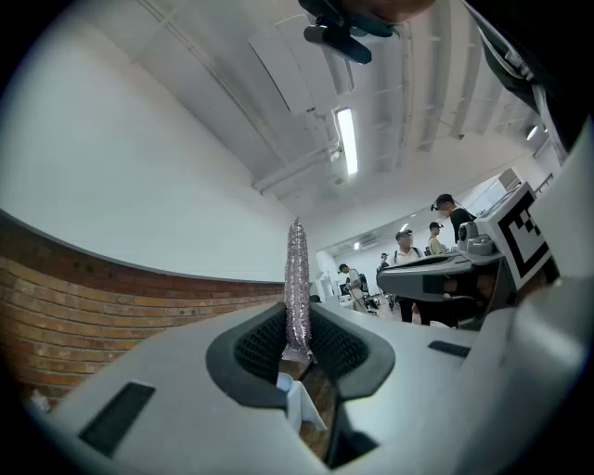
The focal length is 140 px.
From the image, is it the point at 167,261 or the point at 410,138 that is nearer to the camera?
the point at 167,261

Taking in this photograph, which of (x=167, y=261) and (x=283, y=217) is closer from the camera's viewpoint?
(x=167, y=261)

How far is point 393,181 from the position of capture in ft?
10.79

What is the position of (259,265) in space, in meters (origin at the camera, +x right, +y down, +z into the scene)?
(-0.417, 0.349, 1.544)

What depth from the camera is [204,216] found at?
3.395ft

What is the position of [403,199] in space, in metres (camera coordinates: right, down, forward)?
(2.908, -0.961, 3.194)

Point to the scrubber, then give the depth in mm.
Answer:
(297,288), 101 mm

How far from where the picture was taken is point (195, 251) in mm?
862

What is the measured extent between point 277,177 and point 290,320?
2249 millimetres

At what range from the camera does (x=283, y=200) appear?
3146mm

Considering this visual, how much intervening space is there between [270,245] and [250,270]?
641 mm

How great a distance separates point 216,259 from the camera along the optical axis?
102.4 centimetres

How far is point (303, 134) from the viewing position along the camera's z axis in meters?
1.85

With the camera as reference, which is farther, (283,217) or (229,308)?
(283,217)

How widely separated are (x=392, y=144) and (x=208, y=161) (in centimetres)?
340.3

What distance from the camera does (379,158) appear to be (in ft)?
8.84

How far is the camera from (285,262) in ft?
7.29

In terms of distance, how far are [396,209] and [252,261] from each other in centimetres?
376.3
